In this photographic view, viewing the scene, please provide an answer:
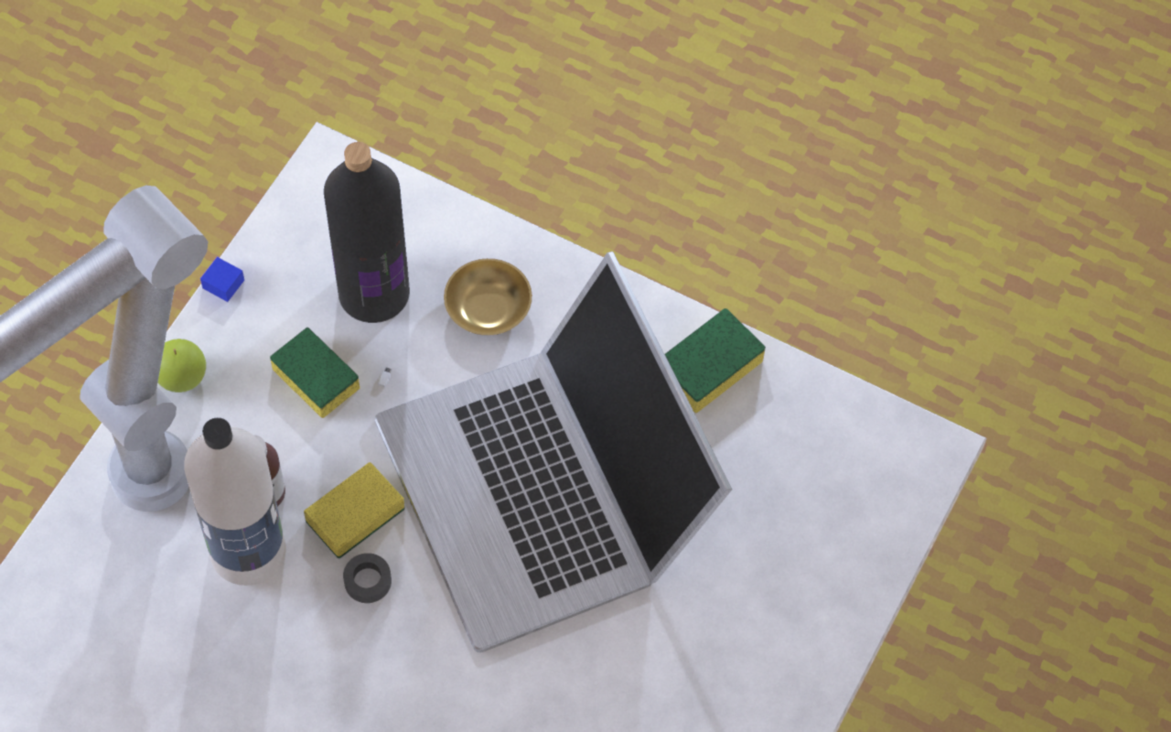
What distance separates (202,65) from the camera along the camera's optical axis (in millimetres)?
4045

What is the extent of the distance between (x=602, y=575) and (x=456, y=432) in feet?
0.827

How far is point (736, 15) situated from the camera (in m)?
4.111

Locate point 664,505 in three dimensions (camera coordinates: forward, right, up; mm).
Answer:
(2762, 90, -158)

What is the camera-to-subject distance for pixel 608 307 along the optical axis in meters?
2.810

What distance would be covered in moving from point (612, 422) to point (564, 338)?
130 mm

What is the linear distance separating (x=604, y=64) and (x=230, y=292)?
4.102ft

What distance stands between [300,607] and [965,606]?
3.968 feet

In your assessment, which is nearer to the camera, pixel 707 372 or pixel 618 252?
pixel 707 372

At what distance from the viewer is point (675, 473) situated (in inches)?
107.75

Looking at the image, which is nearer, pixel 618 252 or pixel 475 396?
pixel 475 396

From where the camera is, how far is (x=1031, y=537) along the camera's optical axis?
3.666 meters

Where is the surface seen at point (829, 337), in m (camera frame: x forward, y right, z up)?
(3.822, 0.382, 0.045)

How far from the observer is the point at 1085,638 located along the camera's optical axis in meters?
3.591

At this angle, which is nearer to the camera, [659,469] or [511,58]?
[659,469]

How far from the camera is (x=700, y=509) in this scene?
2.705 metres

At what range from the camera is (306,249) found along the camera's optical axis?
302.0 centimetres
